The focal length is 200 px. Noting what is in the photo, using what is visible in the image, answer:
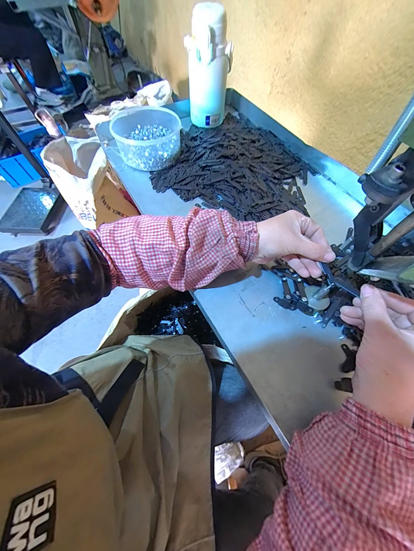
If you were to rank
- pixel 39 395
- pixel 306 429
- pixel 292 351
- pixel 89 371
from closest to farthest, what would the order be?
1. pixel 39 395
2. pixel 306 429
3. pixel 292 351
4. pixel 89 371

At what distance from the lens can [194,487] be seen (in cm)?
39.7

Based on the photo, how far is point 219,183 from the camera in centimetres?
43.0

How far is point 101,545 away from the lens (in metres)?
0.198

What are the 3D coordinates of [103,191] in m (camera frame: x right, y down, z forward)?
(-0.594, -0.486, 1.161)

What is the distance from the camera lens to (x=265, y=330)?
11.67 inches

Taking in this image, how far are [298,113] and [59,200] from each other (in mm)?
1637

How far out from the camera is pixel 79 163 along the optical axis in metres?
1.087

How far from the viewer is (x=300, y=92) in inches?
45.25

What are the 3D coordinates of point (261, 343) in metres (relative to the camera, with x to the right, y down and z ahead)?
(0.077, 0.097, 0.288)

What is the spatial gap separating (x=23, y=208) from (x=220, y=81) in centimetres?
156.3

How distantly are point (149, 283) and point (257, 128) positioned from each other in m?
0.530

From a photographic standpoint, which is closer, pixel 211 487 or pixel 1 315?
pixel 1 315

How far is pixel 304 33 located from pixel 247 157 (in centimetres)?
113.8

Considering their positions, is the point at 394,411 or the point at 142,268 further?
the point at 142,268

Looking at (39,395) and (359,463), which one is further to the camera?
(39,395)

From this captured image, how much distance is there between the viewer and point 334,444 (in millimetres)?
185

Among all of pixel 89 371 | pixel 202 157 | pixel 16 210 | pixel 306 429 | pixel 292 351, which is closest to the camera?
pixel 306 429

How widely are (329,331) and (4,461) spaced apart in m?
0.370

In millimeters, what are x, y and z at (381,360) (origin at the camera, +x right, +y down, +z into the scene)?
(168, 82, 194)

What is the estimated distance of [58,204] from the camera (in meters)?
1.402

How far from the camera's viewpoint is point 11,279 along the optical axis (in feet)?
0.628

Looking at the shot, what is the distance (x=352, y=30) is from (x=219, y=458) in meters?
1.799
